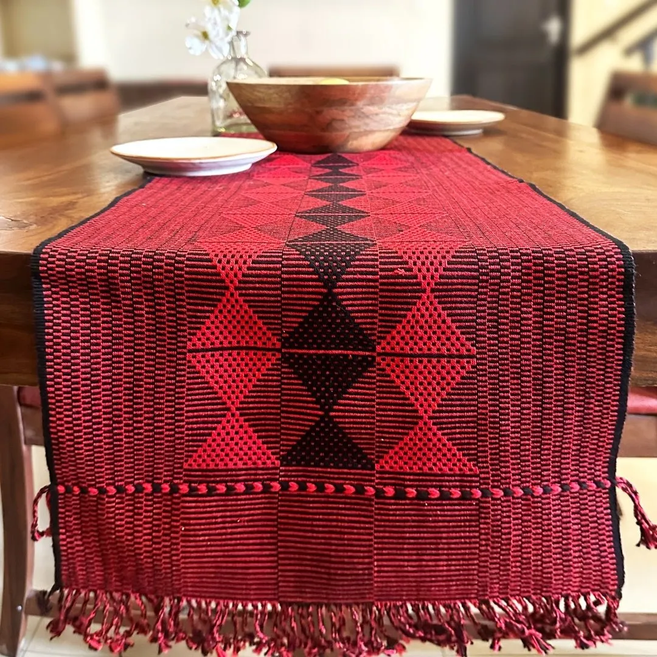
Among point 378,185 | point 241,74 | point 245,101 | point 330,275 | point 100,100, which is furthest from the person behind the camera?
point 100,100

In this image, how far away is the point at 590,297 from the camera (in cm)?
53

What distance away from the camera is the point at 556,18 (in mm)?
4055

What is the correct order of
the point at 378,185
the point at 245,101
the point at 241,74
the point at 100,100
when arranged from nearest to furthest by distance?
1. the point at 378,185
2. the point at 245,101
3. the point at 241,74
4. the point at 100,100

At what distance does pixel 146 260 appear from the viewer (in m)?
0.54

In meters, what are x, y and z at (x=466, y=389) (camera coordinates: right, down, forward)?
(0.11, 0.05, 0.54)

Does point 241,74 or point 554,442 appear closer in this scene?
point 554,442

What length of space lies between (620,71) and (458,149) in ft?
2.65

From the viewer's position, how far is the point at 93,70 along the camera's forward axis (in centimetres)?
215

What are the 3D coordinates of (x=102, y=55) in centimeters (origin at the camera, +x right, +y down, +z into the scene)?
(-132, -160, 398)

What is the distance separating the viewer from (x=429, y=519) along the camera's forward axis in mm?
558

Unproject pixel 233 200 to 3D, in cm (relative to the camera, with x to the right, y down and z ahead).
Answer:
(-10, -13, 71)

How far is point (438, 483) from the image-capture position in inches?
21.9

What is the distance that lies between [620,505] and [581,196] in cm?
89

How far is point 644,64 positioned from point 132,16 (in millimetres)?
3112

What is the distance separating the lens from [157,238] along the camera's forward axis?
567 mm

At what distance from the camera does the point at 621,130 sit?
1537 millimetres

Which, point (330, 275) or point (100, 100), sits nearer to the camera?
point (330, 275)

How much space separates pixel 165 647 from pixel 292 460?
0.20 metres

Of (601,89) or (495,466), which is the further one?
(601,89)

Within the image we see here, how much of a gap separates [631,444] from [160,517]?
1.93 feet

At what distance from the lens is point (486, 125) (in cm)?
122

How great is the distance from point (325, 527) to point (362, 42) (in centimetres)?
387
